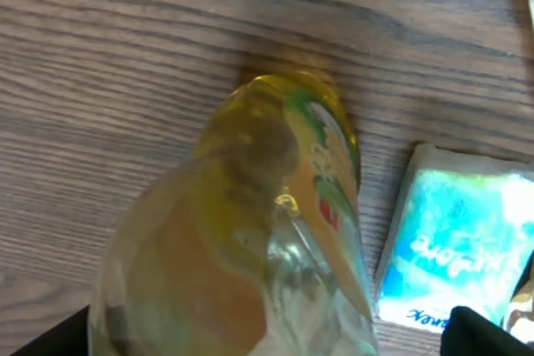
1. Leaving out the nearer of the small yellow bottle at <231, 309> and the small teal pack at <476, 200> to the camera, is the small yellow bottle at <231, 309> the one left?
No.
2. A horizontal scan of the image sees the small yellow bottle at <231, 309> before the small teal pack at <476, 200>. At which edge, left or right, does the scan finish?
Right.
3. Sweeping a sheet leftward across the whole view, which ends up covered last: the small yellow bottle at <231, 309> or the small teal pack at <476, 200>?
The small yellow bottle.
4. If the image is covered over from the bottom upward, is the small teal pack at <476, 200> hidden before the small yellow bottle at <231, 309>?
No.
